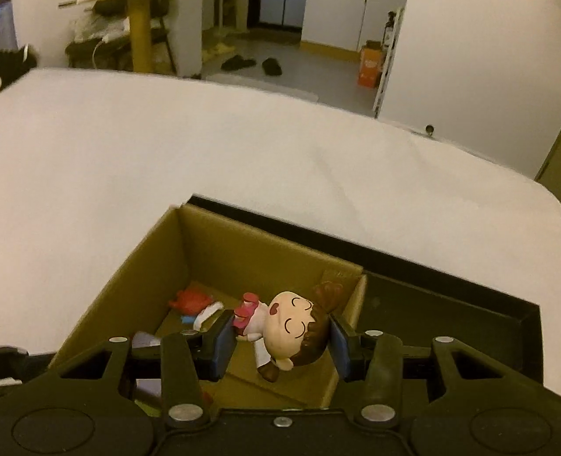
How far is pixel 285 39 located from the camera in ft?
8.21

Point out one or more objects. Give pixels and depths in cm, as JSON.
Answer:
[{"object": "girl figurine", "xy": [287, 332], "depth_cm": 11.6}, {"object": "white bed", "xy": [98, 160], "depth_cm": 43.2}]

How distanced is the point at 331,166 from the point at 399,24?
114.7 centimetres

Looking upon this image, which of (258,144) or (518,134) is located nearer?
(258,144)

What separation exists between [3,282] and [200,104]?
454 mm

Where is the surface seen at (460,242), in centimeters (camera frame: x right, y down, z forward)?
(23.0, 1.6, 37.6)

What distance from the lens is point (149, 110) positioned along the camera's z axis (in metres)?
0.55

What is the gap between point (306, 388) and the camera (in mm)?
225

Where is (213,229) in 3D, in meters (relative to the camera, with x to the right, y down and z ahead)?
(-0.048, 0.001, 0.232)

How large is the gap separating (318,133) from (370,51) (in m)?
1.60

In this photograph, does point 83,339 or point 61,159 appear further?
point 61,159

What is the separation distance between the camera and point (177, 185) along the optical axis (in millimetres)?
402

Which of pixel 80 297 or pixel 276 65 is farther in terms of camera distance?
pixel 276 65

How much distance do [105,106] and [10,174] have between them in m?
0.24

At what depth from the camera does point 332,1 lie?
200.8 centimetres

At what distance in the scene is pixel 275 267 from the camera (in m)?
0.23

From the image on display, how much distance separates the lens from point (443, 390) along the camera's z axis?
6.2 cm

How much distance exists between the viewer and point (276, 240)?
217mm
